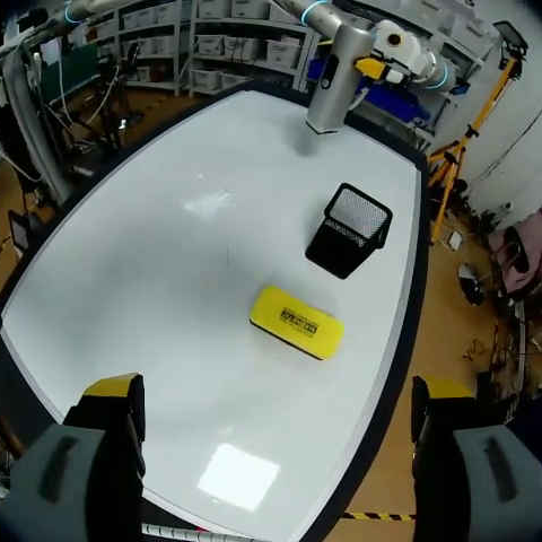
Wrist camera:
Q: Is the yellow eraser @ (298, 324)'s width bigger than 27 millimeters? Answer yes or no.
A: Yes.
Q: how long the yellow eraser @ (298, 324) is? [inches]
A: 4.4 inches.
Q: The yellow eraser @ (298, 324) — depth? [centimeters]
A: 27.3 centimeters.
